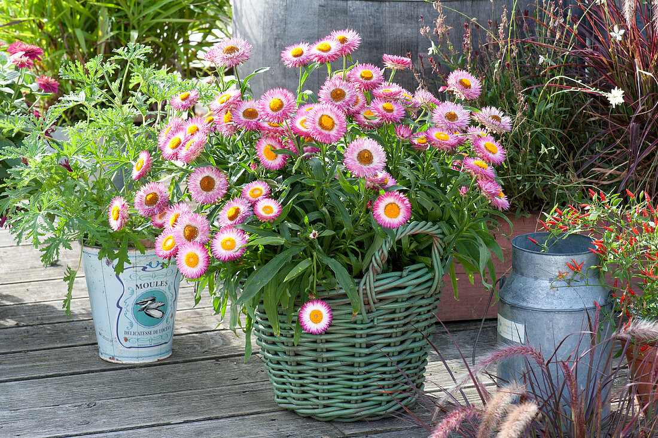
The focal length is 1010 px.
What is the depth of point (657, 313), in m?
1.409
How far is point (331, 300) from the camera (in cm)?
138.3
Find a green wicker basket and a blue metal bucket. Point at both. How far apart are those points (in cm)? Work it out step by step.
Green wicker basket: at (360, 344), depth ≈ 140.6 cm
Blue metal bucket: at (132, 306), depth ≈ 161.1 cm
Offset in the image plane ≈ 36.0 cm
Depth offset = 161.1 - 140.6 = 20.5 cm
Distance = √(offset in the image plane² + depth offset²) = √(36.0² + 20.5²) = 41.4 cm
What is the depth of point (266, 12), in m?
1.883
